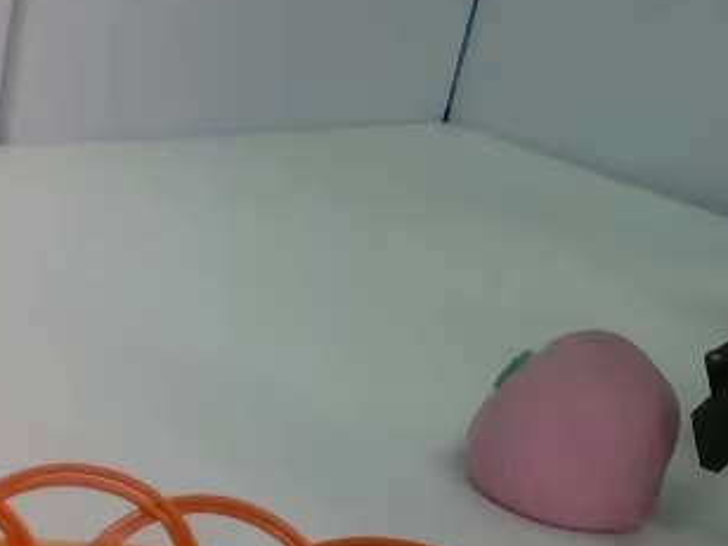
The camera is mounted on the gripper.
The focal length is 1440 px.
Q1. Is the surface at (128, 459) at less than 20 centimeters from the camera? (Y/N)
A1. N

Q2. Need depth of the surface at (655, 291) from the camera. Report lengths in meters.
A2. 0.76 meters

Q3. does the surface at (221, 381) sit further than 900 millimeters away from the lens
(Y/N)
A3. N

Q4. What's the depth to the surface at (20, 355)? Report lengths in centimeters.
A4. 50 centimeters

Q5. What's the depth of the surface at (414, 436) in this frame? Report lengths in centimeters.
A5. 51 centimeters

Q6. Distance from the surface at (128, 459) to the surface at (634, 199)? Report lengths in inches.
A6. 24 inches

